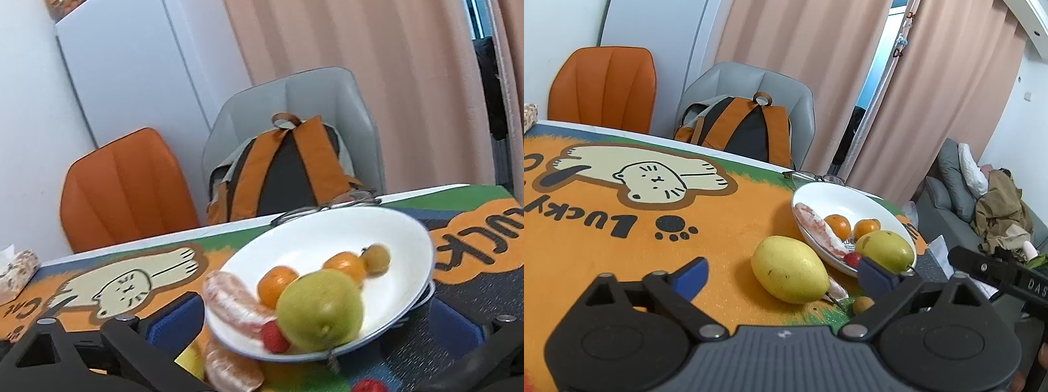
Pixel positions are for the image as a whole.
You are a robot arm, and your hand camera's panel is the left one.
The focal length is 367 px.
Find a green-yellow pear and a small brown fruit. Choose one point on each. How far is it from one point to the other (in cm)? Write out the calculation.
Green-yellow pear: at (320, 310), depth: about 22.1 cm
Small brown fruit: at (376, 259), depth: about 31.5 cm
Offset across the image: about 5.4 cm
Depth offset = 31.5 - 22.1 = 9.4 cm
Straight-line distance = sqrt(offset across the image^2 + depth offset^2) = sqrt(5.4^2 + 9.4^2) = 10.8 cm
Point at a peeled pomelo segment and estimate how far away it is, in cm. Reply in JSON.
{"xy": [234, 302], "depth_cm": 28.8}
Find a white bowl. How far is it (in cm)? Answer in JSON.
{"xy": [407, 238], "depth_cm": 32.5}
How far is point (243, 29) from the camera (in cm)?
140.2
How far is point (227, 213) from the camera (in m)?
0.782
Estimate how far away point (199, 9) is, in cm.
108.3
